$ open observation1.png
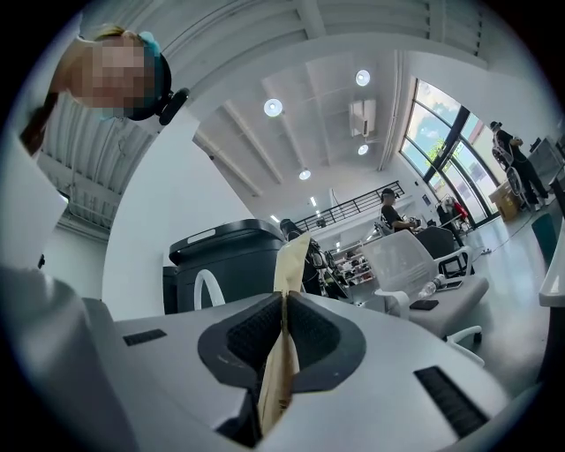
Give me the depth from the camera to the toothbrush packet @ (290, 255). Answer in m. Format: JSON {"result_m": 0.13}
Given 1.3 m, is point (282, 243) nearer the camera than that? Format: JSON {"result": true}
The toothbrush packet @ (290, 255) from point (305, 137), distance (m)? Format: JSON {"result_m": 5.44}
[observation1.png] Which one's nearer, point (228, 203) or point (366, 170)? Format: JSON {"result": "point (228, 203)"}
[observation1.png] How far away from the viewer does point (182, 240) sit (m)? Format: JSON {"result_m": 0.44}
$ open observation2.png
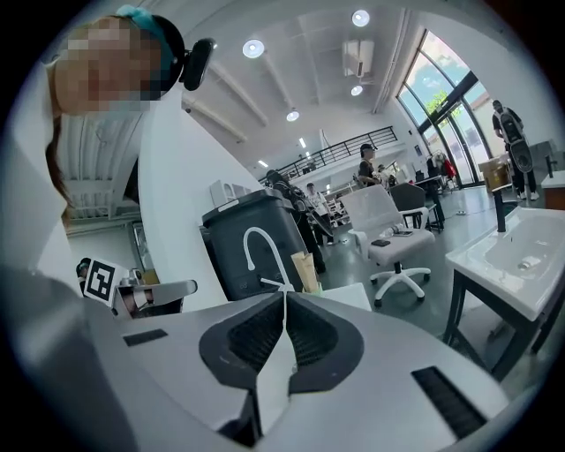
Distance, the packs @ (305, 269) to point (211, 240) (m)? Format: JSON {"result_m": 0.66}
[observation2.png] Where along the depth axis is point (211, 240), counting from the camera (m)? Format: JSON {"result_m": 0.80}
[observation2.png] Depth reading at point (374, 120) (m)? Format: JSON {"result_m": 4.02}
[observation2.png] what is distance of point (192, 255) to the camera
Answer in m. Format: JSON {"result_m": 0.62}
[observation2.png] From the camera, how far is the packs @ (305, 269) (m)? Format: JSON {"result_m": 0.42}
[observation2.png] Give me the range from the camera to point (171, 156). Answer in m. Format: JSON {"result_m": 0.62}
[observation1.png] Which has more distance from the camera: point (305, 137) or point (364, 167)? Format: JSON {"result": "point (364, 167)"}
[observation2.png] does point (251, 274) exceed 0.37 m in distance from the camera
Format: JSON {"result": true}
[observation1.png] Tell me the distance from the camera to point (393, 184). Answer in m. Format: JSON {"result_m": 4.59}
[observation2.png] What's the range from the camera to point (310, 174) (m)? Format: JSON {"result_m": 5.28}
